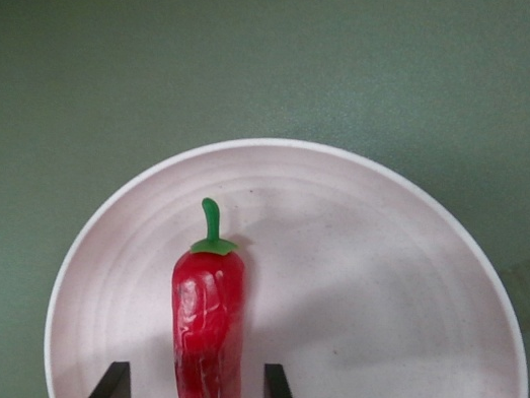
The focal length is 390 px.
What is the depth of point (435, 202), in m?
0.139
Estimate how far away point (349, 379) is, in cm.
17.3
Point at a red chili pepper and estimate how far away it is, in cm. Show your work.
Position in the image: (209, 331)
Opposite edges: (174, 338), (242, 335)
Span in pixels = sqrt((242 - 174)^2 + (338 - 335)^2) = 68 px
Real span: about 2.8 cm
Depth = focal length * real span / span in pixels = 390 * 2.8 / 68 = 16.1 cm
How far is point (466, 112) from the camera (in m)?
0.160
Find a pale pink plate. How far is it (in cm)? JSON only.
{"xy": [380, 290], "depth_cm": 16.6}
